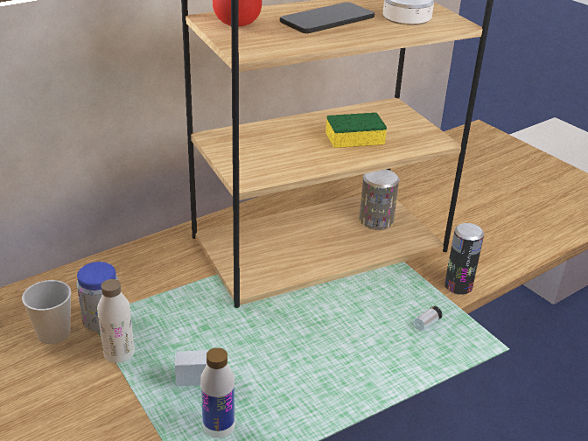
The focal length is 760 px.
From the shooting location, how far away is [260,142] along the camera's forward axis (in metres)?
1.40

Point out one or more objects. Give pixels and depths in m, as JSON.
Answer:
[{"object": "phone", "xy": [326, 17], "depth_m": 1.285}, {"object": "cup", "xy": [52, 318], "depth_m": 1.243}, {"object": "bottle", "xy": [218, 395], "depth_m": 1.075}, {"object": "battery", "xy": [428, 318], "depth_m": 1.335}]

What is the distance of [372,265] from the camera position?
1478 millimetres

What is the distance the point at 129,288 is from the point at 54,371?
23.5cm

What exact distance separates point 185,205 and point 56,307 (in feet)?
1.90

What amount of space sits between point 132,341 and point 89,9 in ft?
2.04

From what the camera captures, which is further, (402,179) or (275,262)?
(402,179)

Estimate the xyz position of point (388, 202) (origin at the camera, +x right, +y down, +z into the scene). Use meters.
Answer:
(0.193, -0.037, 1.541)

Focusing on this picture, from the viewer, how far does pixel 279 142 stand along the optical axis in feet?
4.61

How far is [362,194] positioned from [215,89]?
40.6 centimetres

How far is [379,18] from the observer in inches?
51.78

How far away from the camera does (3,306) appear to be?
135.7 centimetres

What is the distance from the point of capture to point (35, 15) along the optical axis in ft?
4.41

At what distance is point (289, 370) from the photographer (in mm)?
1248

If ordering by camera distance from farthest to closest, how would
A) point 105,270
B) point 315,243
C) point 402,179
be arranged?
point 402,179
point 315,243
point 105,270

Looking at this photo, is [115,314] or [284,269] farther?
[284,269]

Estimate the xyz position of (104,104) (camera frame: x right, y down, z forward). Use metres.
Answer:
(-0.381, -0.233, 1.512)

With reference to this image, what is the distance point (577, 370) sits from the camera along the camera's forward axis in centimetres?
241.8
